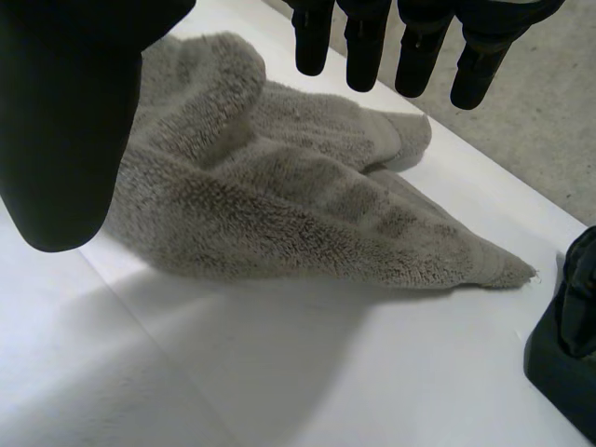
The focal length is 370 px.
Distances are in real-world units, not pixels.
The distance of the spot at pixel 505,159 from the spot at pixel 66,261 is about 56.1 centimeters.
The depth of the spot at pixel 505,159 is 53.0 centimeters.
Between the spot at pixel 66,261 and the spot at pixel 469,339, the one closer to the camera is the spot at pixel 66,261.
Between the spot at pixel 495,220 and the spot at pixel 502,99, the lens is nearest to the spot at pixel 495,220.
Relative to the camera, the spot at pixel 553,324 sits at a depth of 24.3 centimeters.
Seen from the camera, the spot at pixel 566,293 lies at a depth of 26.4 centimeters.
